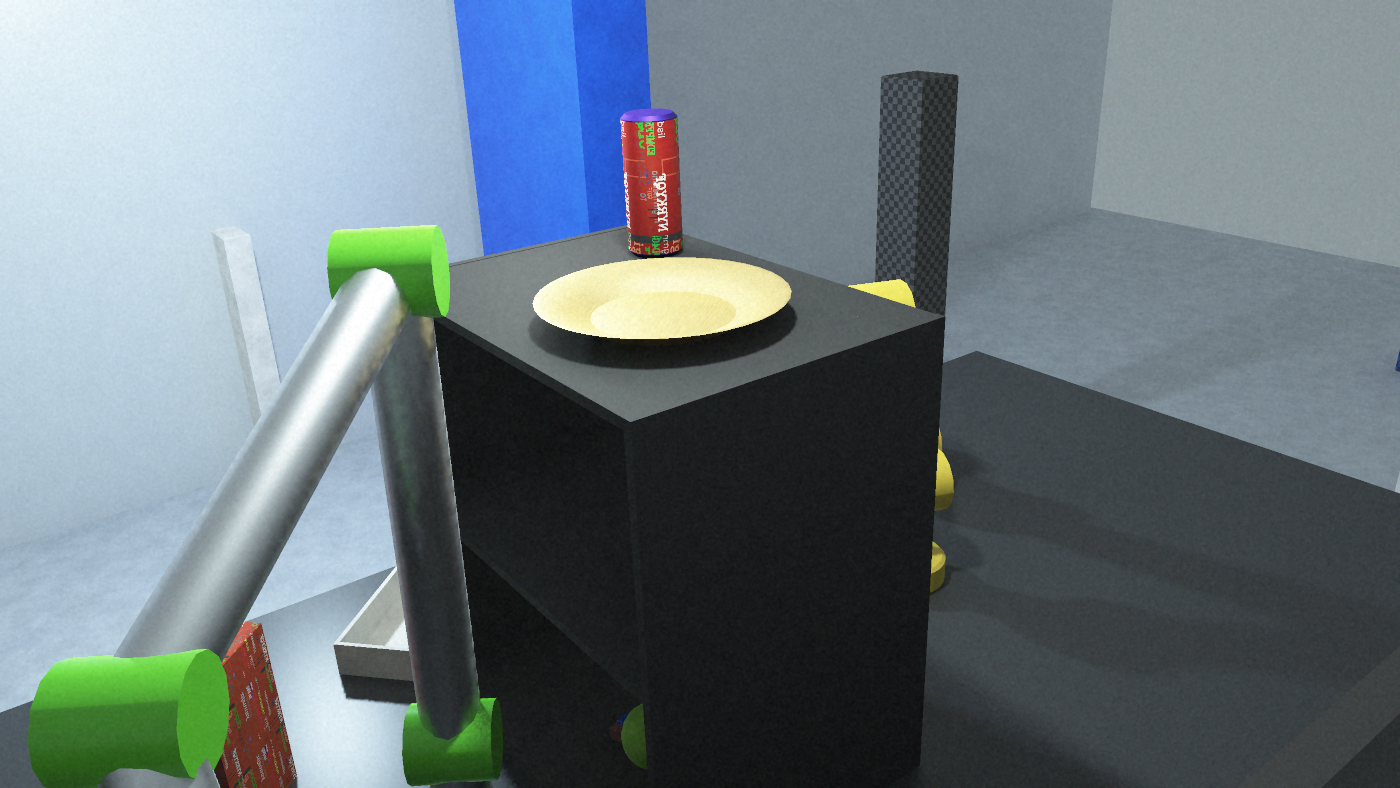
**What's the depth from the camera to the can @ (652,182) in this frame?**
101.1cm

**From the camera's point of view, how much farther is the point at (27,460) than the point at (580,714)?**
168.8cm

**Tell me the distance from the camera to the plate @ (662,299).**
91.6cm

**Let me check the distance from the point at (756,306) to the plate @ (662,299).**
9.0cm

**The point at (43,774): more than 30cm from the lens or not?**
Yep

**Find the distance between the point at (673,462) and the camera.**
73.3cm

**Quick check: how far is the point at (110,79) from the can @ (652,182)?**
225.1cm

